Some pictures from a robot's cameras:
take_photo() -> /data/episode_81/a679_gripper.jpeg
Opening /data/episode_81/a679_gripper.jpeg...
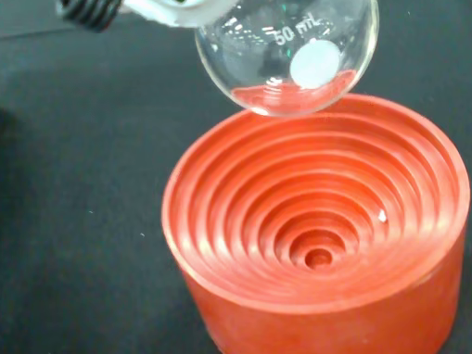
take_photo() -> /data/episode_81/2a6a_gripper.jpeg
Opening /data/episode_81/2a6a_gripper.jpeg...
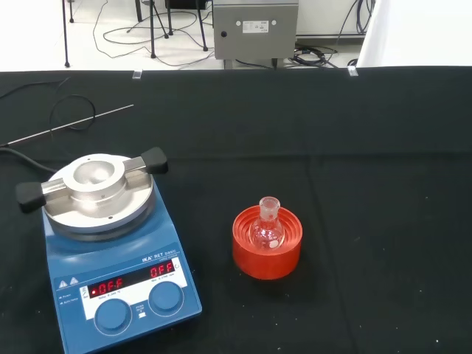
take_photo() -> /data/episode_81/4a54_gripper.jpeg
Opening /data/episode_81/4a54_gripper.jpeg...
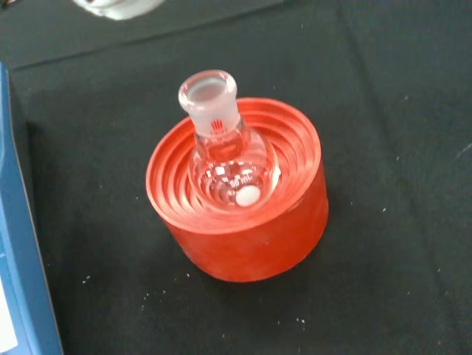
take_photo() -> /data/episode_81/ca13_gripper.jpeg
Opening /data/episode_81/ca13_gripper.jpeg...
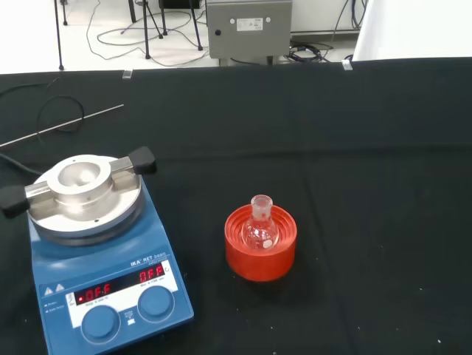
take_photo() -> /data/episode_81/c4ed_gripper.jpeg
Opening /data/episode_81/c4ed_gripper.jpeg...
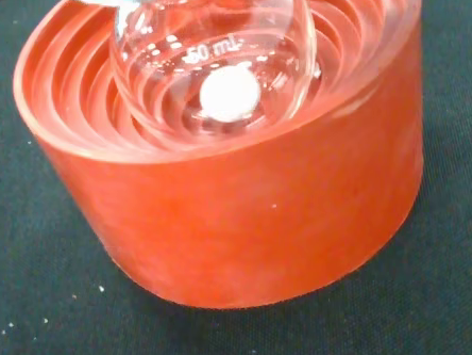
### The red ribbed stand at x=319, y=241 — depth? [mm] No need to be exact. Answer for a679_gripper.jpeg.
208

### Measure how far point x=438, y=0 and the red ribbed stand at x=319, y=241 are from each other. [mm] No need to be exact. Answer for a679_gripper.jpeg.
198

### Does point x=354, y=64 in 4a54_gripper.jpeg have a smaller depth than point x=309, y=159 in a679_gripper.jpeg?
nope

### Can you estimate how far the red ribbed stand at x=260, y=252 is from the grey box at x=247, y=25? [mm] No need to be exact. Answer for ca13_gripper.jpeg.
1916

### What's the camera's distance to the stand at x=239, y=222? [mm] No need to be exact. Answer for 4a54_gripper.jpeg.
216

